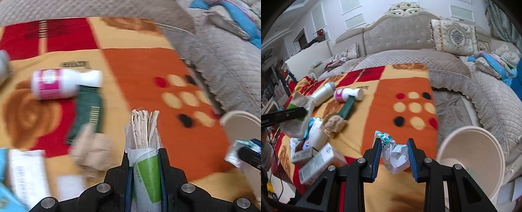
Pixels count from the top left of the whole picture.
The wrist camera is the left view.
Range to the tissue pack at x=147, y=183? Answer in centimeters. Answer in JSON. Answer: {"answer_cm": 9.1}
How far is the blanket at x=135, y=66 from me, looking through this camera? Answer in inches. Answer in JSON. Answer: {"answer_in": 14.8}
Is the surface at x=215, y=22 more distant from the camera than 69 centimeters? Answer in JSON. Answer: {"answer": true}
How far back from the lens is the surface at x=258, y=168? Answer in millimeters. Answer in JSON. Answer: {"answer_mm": 158}
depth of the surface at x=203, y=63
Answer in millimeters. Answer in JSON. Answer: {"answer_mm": 1095}
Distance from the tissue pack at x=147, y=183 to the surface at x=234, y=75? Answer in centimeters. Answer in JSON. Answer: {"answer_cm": 94.5}
